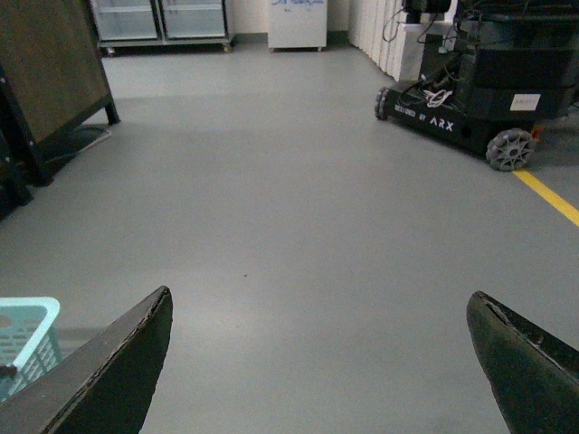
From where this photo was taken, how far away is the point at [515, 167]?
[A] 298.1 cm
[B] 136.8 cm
B
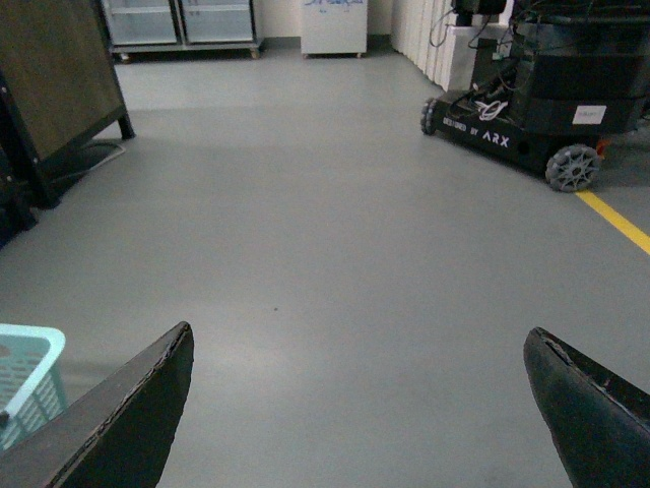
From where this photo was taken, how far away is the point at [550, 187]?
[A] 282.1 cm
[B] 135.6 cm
B
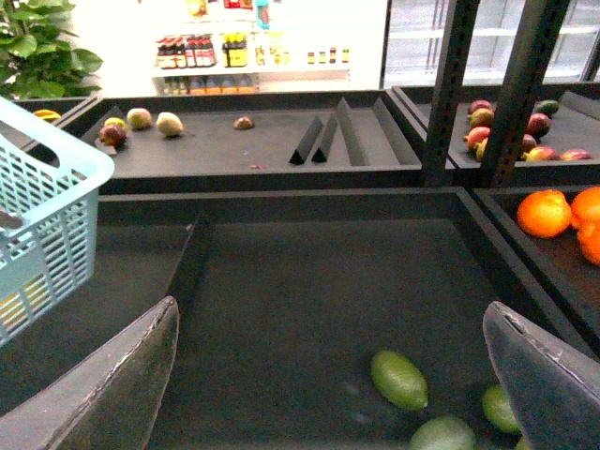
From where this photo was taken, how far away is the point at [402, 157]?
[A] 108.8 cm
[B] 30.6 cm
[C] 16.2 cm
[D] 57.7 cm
A
